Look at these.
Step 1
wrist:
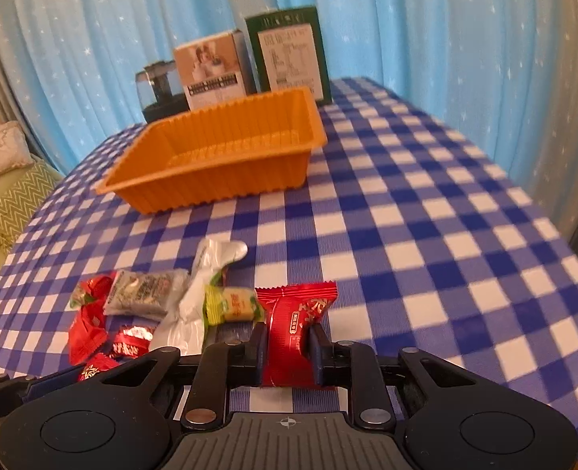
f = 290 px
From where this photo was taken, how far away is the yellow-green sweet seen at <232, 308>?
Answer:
20.0 centimeters
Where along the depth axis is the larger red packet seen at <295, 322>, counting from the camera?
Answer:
13.7 centimeters
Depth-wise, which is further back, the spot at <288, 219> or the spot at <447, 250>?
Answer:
the spot at <288, 219>
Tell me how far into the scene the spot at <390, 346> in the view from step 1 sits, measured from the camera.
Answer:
17.8 centimeters
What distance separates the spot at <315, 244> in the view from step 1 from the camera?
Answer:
26.5 centimeters
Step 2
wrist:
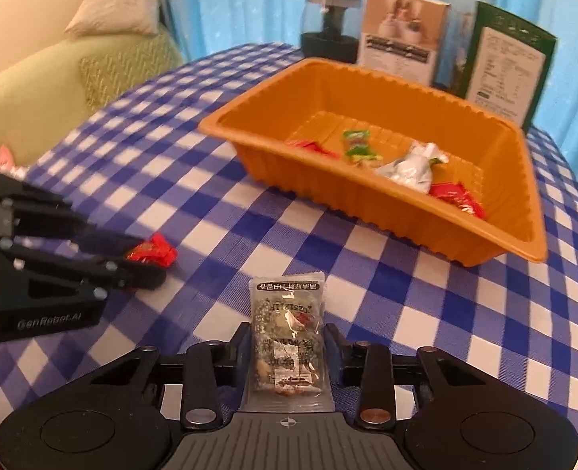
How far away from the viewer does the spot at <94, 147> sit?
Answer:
32.9 centimeters
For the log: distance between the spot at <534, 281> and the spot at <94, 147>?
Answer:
52.5 centimeters
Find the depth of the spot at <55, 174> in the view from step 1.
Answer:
114.9 centimeters
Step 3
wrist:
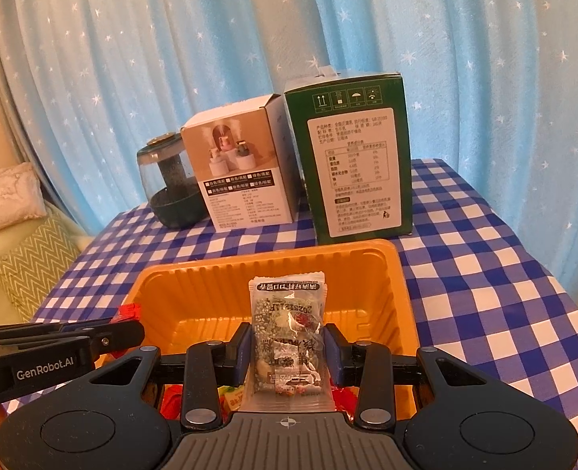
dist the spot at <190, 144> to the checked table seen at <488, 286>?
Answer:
43.2 centimeters
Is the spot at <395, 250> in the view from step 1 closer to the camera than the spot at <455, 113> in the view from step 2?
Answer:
yes
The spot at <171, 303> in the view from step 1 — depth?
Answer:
21.8 centimeters
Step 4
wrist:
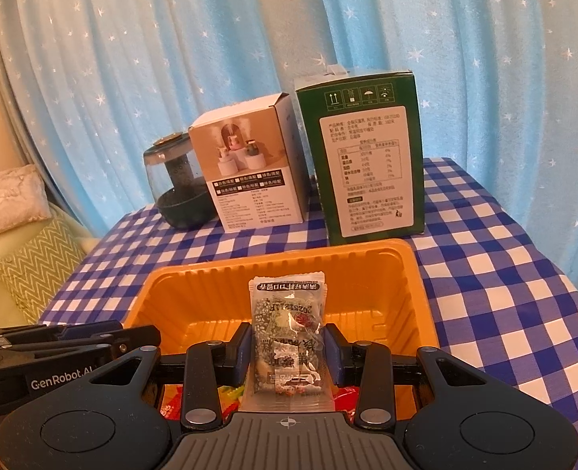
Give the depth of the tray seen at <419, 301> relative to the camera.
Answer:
20.1 centimeters
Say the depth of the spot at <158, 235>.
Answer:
54.3 centimeters
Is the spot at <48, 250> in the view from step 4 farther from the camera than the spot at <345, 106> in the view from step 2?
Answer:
yes
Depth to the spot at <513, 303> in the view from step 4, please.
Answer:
23.5 centimeters
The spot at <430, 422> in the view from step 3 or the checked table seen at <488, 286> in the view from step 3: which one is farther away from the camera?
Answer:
the checked table seen at <488, 286> in the view from step 3
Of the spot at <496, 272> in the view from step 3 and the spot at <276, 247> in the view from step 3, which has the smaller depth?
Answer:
the spot at <496, 272> in the view from step 3
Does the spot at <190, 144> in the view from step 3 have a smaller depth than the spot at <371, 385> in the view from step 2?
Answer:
no
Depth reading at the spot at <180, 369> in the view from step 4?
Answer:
8.1 centimeters
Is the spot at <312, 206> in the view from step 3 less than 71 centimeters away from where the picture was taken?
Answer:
yes
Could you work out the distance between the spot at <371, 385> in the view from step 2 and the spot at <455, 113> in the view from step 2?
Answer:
32.4 centimeters
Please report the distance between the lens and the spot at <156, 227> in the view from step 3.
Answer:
56.6 centimeters
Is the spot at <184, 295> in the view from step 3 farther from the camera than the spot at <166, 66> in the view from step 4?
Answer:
no
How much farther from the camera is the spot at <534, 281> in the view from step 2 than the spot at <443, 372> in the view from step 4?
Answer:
12.5 centimeters
